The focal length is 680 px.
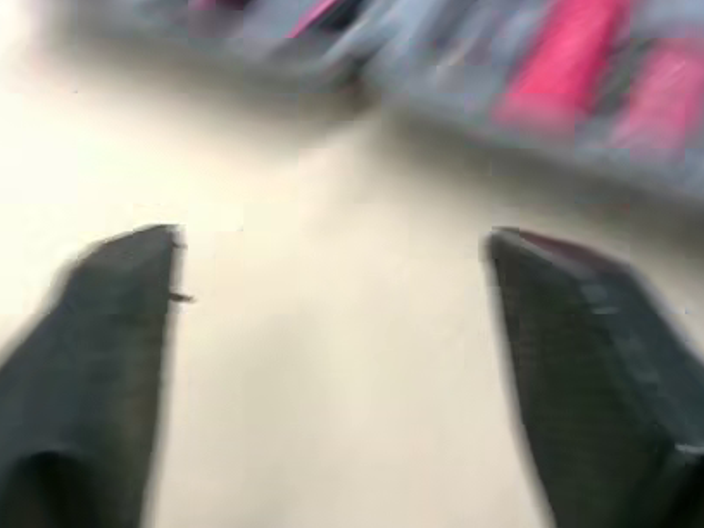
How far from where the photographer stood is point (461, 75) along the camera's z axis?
194 millimetres

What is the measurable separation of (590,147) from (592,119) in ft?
0.044

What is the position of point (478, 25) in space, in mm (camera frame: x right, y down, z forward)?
(38, -72, 209)

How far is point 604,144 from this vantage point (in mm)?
168

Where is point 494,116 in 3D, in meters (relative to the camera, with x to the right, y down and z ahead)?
(0.035, -0.037, 0.173)

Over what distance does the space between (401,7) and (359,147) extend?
0.158 ft

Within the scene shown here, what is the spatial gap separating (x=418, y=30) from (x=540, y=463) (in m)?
0.150

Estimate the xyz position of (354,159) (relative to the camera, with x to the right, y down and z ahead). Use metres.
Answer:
(0.000, -0.028, 0.186)

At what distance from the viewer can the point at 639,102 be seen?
18.0cm

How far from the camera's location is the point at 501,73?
0.647 feet

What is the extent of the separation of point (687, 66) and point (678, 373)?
0.483ft

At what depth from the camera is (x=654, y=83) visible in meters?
0.181

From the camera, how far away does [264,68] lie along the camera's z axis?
0.655 ft

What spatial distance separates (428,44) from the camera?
20.2 cm

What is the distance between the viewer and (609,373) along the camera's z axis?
6.6 cm

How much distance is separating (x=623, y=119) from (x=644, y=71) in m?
0.020

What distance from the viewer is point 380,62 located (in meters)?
0.190
